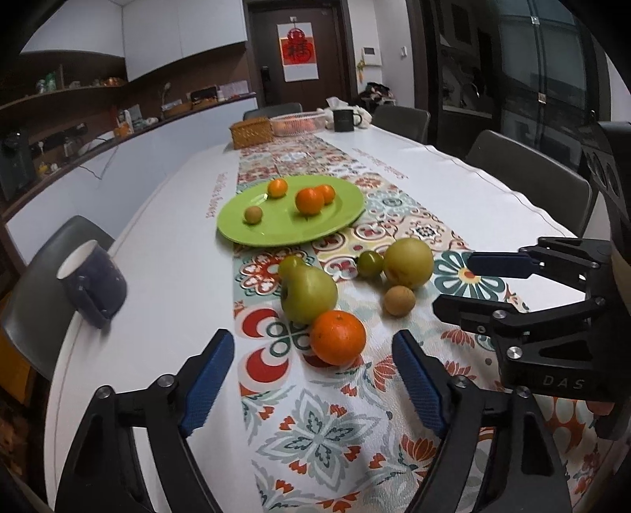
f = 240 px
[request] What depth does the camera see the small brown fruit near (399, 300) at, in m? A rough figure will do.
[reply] The small brown fruit near (399, 300) sits about 0.19 metres away.
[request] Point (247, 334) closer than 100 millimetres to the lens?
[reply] no
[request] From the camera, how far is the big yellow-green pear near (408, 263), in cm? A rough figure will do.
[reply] Approximately 20 centimetres.
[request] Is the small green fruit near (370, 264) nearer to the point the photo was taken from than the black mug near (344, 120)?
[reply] yes
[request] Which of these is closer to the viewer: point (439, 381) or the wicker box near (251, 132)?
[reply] Point (439, 381) is nearer the lens.
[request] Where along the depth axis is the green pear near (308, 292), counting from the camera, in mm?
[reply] The depth is 179 millimetres.
